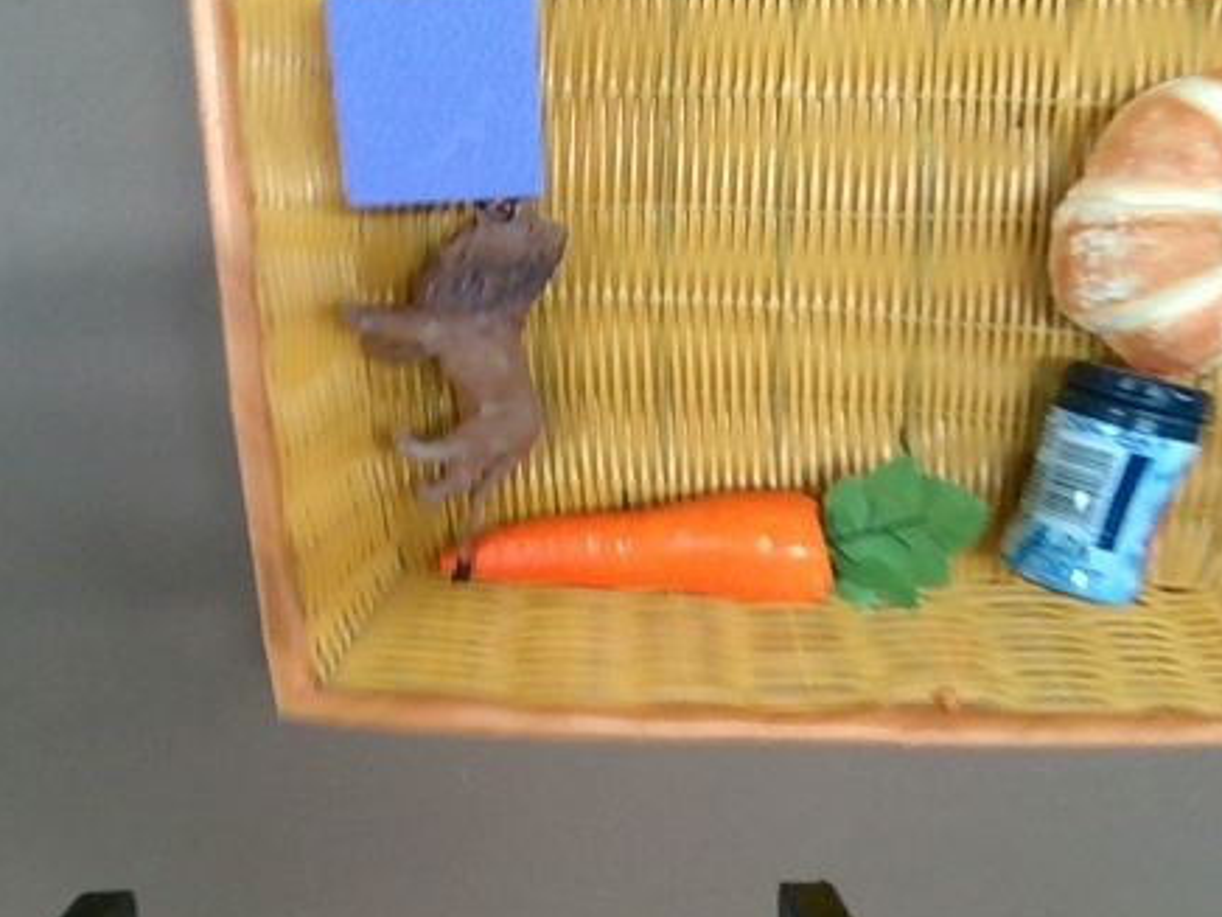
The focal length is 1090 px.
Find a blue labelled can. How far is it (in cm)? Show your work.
Pixel: (1102, 483)
Edge pixels: (1067, 593), (1140, 378)
Size in the image = √((1140 - 1067)² + (593 - 378)²) = 227 px
Actual size ≈ 7.6 cm
Depth = focal length × actual size / size in the image = 1090 × 7.6 / 227 = 36.5 cm
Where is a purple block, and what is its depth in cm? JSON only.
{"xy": [435, 88], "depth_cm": 30.9}
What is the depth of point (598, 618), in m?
0.400
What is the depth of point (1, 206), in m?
0.392
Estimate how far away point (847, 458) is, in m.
0.408
